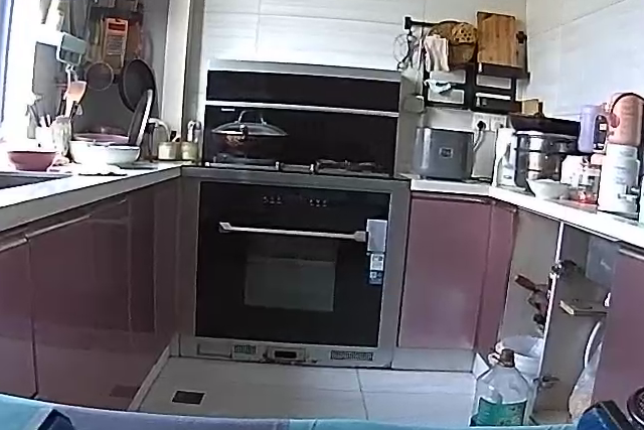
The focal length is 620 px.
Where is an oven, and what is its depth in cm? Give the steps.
Position in the image: (299, 261)
Edges: (187, 260), (401, 274)
Apparent size = sqrt((401 - 187)^2 + (274 - 260)^2) = 214 px
True size ≈ 86.2 cm
Depth = focal length * true size / apparent size = 620 * 86.2 / 214 = 249.7 cm
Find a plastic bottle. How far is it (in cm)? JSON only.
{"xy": [500, 388], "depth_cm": 182.0}
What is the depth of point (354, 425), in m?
0.434
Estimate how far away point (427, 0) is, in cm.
286.1
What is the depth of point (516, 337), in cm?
211.2
